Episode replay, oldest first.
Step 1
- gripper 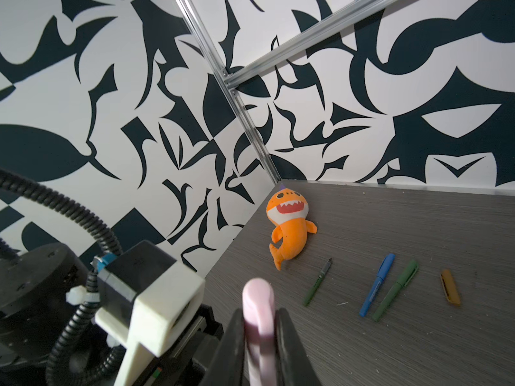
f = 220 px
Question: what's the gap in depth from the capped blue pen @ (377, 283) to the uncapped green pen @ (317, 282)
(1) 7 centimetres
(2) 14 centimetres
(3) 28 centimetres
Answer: 1

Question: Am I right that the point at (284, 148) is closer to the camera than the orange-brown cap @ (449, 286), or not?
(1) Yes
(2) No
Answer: 2

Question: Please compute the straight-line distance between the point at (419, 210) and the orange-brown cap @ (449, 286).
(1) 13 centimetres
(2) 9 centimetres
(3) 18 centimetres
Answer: 3

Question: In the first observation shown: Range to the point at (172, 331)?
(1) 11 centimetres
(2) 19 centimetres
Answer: 1

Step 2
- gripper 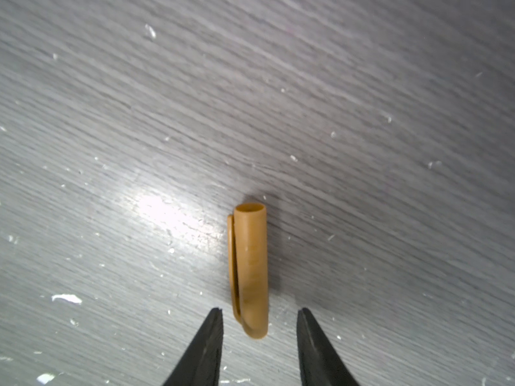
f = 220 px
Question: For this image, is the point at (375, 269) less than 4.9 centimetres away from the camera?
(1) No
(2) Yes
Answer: 1

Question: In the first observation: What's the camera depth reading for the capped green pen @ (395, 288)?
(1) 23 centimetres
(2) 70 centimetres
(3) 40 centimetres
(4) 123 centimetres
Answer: 3

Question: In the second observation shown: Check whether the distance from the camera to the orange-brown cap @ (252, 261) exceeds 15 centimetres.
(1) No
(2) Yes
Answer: 1

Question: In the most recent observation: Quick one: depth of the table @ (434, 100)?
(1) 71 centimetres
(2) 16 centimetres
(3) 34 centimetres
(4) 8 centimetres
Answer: 4

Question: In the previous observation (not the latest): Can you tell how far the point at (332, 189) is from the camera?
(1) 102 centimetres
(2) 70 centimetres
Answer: 2

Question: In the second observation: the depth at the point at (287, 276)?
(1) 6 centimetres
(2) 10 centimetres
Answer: 2

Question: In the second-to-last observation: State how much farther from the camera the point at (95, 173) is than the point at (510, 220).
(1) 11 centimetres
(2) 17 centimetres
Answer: 2

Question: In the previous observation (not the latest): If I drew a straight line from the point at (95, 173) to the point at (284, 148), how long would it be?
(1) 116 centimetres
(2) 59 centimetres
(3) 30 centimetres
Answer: 2

